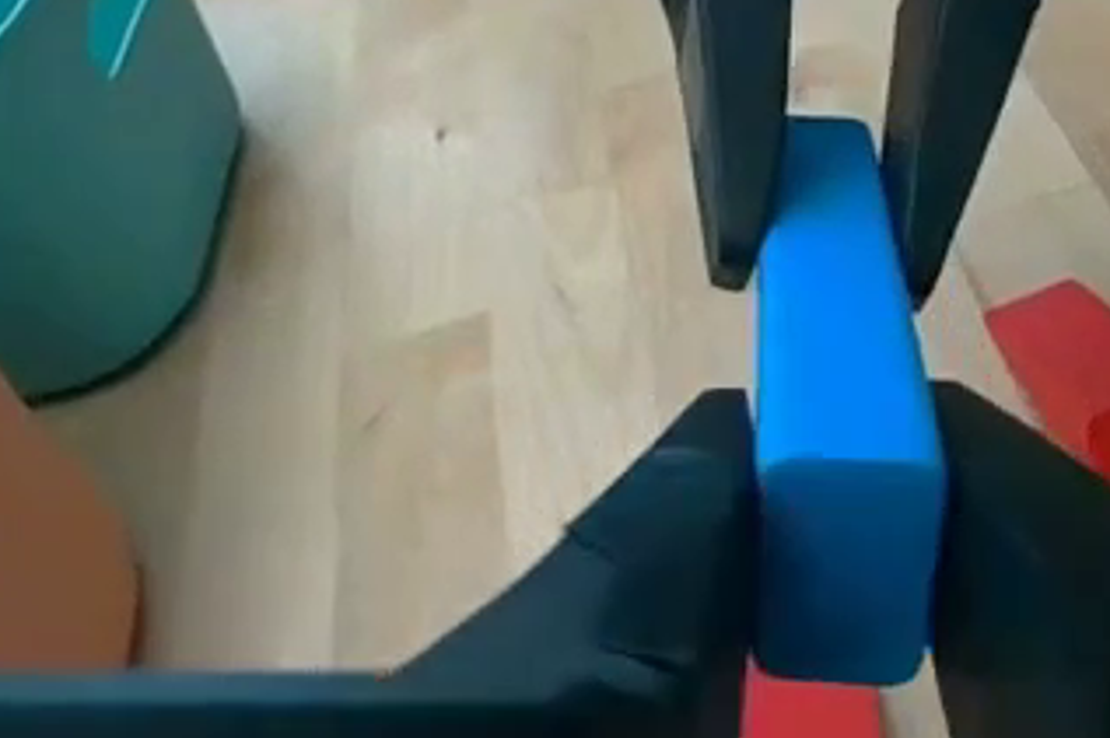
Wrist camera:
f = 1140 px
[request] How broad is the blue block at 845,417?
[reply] 0.5 in
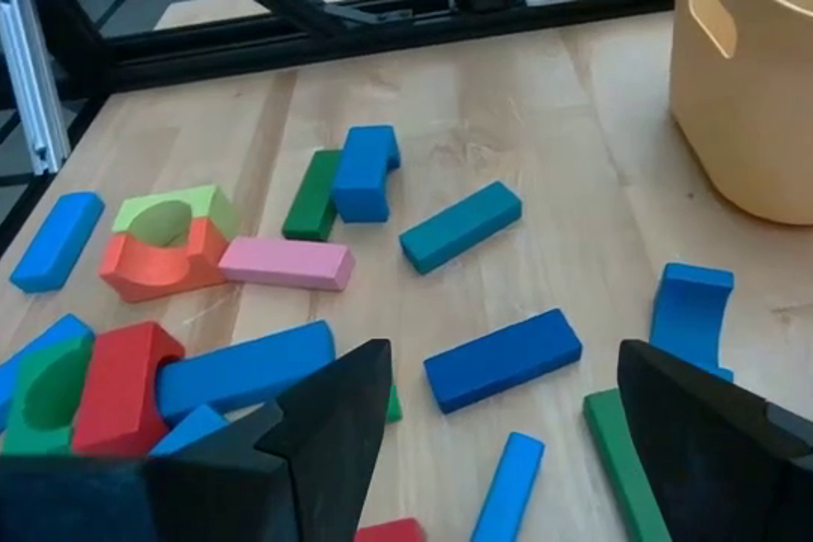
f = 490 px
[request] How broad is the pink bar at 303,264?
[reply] 1.0 in
